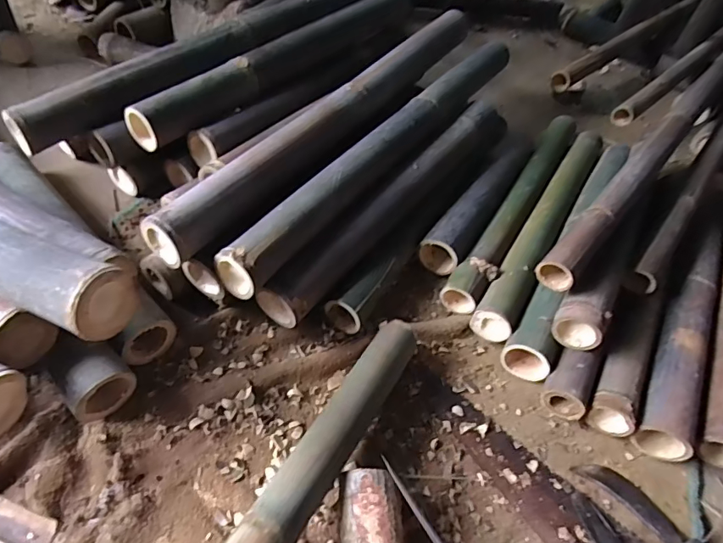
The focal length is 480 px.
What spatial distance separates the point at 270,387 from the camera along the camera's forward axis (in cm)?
64.1

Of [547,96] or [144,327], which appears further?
[547,96]

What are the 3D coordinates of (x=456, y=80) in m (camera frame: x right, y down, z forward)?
(0.180, -0.367, 0.925)

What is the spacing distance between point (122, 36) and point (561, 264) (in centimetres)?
109.5

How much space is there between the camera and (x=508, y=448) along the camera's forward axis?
0.646 m

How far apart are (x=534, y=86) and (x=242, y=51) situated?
858mm

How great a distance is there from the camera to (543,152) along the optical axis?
101.6 centimetres

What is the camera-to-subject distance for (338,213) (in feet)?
2.287

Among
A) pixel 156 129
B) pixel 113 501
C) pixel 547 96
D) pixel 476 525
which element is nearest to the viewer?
pixel 113 501

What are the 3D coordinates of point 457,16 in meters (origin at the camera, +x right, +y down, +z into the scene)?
(0.204, -0.547, 1.036)

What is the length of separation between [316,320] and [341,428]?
20.2cm

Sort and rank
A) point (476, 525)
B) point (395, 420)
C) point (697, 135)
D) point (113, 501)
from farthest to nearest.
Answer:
point (697, 135) > point (395, 420) > point (476, 525) > point (113, 501)

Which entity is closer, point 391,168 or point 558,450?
point 558,450

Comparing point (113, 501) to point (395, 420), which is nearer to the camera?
point (113, 501)

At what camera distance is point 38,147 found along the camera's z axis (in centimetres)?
69.2

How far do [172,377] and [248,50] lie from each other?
58.8cm

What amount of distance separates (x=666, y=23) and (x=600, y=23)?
0.171 metres

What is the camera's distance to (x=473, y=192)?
34.40 inches

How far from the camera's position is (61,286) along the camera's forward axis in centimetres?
42.6

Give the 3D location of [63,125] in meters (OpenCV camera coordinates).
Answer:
(-0.460, -0.225, 0.707)

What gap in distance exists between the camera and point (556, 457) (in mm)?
649

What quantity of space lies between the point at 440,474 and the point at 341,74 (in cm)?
83.6

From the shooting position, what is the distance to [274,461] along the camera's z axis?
586 mm
